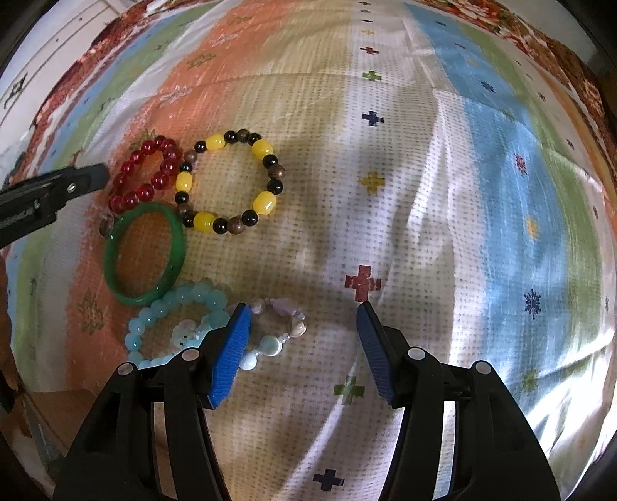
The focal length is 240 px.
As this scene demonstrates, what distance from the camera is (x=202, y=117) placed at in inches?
6.22

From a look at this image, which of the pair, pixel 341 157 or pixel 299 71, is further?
pixel 299 71

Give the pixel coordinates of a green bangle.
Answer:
(144,254)

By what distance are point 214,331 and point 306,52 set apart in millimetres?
249

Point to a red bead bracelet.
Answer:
(146,173)

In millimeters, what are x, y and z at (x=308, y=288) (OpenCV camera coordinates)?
(0, 19, 121)

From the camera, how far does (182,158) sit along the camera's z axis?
5.81 inches

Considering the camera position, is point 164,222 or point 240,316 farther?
point 164,222

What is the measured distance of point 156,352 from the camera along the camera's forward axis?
0.11 metres

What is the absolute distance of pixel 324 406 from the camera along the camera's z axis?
0.10 metres

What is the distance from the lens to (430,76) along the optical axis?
6.23 inches

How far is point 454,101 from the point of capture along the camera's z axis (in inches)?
5.81

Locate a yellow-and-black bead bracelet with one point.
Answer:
[228, 180]

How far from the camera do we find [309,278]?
12.3 cm

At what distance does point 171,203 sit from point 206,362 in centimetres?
11.6

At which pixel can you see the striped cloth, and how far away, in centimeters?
(481, 231), 12.3 centimeters

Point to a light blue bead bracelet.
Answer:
(173, 328)

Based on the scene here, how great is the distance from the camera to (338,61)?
6.53 inches

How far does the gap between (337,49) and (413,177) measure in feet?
0.55

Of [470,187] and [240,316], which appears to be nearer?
[240,316]

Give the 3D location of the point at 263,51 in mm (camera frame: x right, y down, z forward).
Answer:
(-46, -211, 179)

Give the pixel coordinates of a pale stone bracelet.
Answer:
(278, 328)
